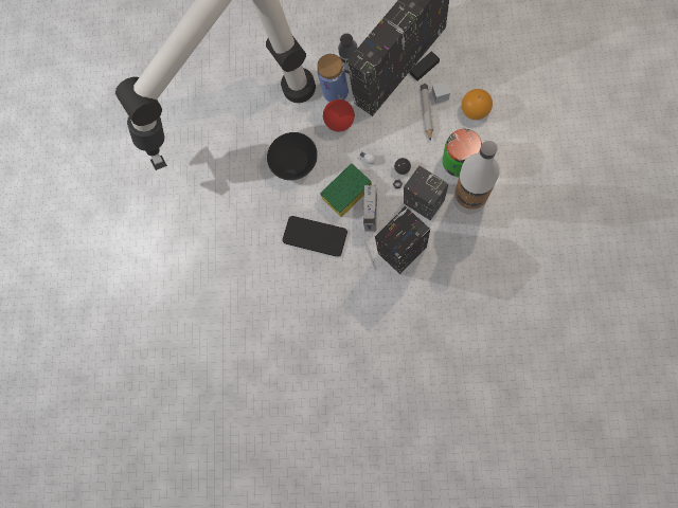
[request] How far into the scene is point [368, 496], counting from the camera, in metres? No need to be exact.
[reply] Roughly 1.2m
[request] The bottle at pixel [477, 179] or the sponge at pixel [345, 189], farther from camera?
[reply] The sponge
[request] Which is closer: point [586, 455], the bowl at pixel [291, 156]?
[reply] Point [586, 455]
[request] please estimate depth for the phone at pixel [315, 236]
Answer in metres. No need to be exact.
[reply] Roughly 1.3m
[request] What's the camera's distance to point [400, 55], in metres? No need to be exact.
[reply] Roughly 1.3m
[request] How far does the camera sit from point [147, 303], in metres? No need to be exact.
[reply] Roughly 1.4m
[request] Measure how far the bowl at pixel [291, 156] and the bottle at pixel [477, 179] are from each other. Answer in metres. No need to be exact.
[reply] Roughly 0.5m
